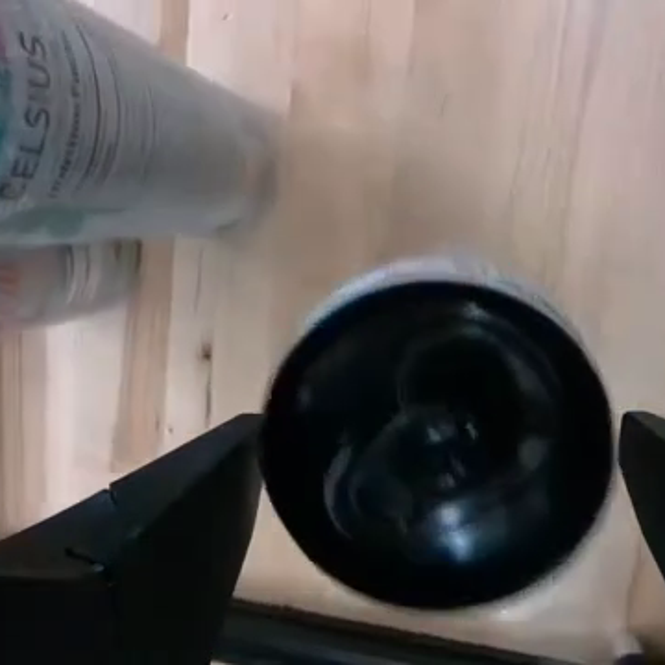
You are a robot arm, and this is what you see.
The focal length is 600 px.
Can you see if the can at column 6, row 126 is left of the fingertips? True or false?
true
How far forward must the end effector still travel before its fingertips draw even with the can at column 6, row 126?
0.6 cm
